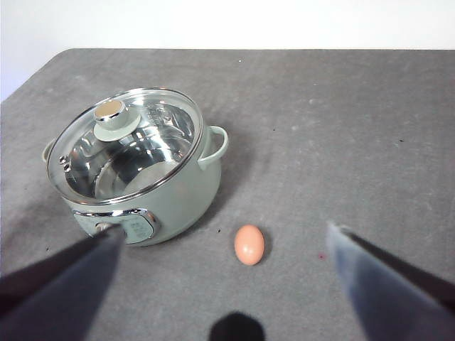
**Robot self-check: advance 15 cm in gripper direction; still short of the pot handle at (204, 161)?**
yes

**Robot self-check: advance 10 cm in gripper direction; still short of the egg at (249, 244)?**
yes

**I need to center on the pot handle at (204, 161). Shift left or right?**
left

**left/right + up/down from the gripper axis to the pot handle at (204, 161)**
left: 3.9 cm / down: 7.9 cm

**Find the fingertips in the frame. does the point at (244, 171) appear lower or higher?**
higher

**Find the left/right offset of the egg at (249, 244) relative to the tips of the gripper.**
right: 2.3 cm

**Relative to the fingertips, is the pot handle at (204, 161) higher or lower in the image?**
higher

